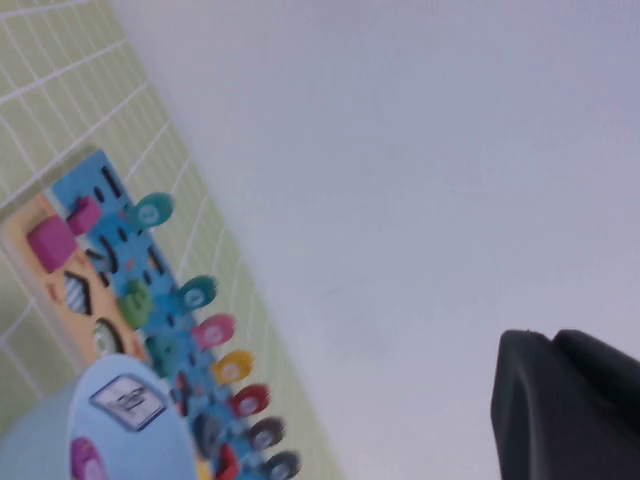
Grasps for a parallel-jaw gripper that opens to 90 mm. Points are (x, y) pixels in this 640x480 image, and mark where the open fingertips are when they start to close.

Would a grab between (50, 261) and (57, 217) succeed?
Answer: No

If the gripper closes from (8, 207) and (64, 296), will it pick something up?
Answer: Yes

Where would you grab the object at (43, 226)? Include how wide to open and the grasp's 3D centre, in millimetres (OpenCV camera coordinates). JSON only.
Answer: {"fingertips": [[23, 210], [69, 278]], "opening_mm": 47, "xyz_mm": [-156, -1, 349]}

